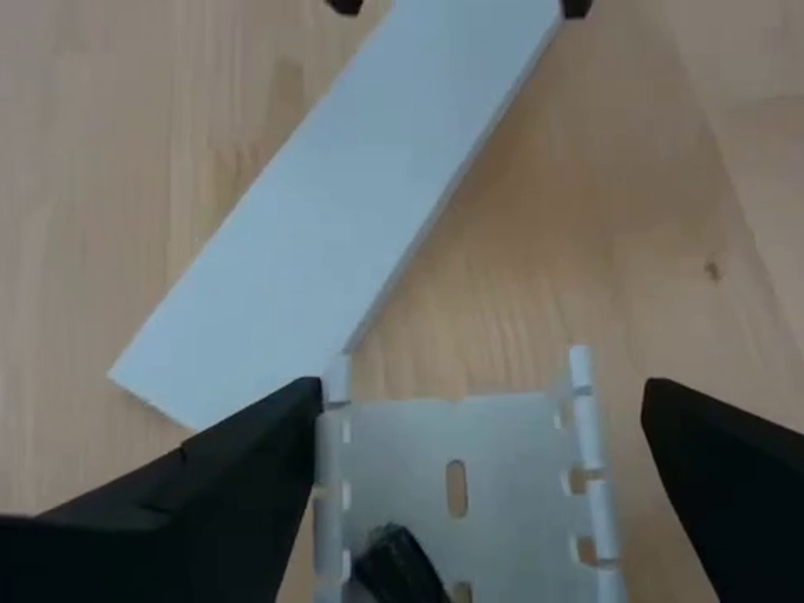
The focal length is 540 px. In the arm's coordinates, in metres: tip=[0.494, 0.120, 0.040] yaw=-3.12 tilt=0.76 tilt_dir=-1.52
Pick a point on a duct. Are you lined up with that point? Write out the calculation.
Duct: at (456, 488)
Going straight down, the gripper lands at: (488, 430)
Gap right in the image ≈ -0.008 m
Gap up in the image ≈ -0.014 m
Image right, in the arm's axes = (cos(yaw), sin(yaw)) = (cos(-3.12), sin(-3.12)) = (-1.000, -0.022)
Image up, in the arm's axes = (-sin(yaw), cos(yaw)) = (0.022, -1.000)
Move = gap right × image right + gap up × image up = -0.008 × (-1.000, -0.022) + (-0.014) × (0.022, -1.000) = (0.008, 0.014) m
Goal = tip + move = (0.494, 0.120) + (0.008, 0.014) = (0.502, 0.134) m
Distance to move = √(0.008² + 0.014²) = 0.016 m
Lined up (within 0.02 m)? 0.016 < 0.02, so yes
